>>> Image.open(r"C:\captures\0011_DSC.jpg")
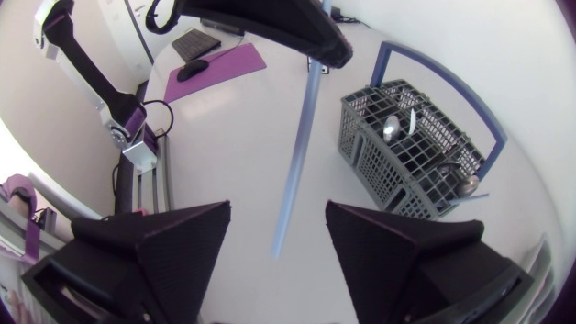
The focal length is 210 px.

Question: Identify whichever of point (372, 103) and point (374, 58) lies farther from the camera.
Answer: point (374, 58)

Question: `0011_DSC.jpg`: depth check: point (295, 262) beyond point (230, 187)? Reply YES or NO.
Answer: NO

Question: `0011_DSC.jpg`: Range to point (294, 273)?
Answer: around 10.7 inches

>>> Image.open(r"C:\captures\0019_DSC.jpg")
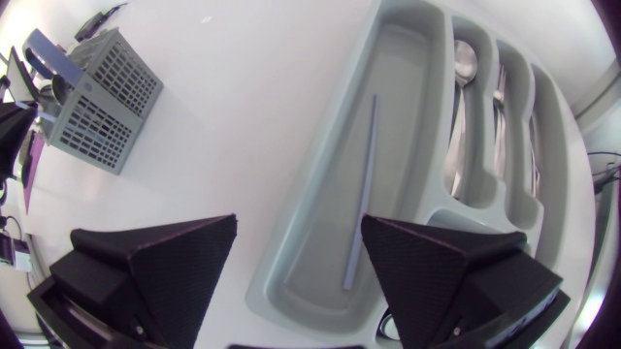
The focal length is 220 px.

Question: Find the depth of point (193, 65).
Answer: around 10.1 inches

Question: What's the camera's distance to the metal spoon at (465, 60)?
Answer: around 7.3 inches

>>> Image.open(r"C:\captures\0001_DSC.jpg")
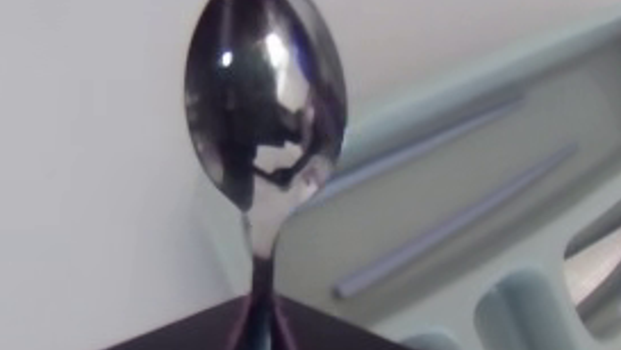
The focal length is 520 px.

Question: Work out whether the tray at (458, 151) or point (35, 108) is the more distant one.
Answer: the tray at (458, 151)

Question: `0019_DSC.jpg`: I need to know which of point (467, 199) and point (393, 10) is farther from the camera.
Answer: point (393, 10)

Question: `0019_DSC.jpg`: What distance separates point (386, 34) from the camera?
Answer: around 9.0 inches

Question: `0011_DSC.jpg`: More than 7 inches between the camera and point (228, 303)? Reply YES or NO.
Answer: YES

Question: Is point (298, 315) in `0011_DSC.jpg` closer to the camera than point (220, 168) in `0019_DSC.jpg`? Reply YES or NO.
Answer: NO

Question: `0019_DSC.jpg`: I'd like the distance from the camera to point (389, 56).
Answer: around 8.6 inches

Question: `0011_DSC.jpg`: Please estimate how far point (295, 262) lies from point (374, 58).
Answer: around 25.2 inches

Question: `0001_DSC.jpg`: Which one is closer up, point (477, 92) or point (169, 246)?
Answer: point (169, 246)

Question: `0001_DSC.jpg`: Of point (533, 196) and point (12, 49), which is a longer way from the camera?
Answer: point (533, 196)

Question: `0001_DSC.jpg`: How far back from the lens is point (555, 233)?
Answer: around 8.3 inches

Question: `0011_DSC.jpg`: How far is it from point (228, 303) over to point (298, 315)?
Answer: around 4.0 inches

